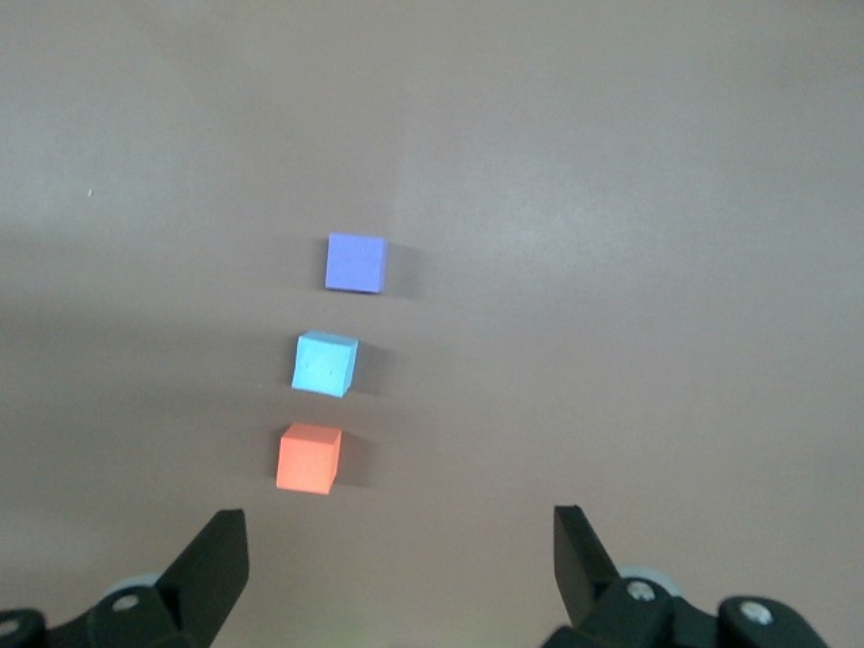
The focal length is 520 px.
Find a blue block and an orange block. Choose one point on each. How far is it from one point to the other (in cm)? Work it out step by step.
Blue block: at (326, 354), depth ≈ 59.6 cm
Orange block: at (307, 446), depth ≈ 60.4 cm
Offset in the image plane ≈ 10.9 cm
Depth offset = 60.4 - 59.6 = 0.8 cm
Total distance = sqrt(offset in the image plane^2 + depth offset^2) = sqrt(10.9^2 + 0.8^2) = 10.9 cm
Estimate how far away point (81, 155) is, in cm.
61.9
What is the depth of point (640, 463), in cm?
65.9
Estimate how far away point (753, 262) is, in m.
0.630
